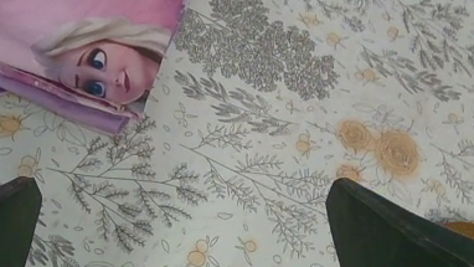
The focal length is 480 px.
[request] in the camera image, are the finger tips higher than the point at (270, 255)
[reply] yes
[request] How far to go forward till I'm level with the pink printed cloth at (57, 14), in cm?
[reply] 22.0
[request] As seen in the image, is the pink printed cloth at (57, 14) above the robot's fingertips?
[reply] yes
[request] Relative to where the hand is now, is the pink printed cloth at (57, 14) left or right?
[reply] left
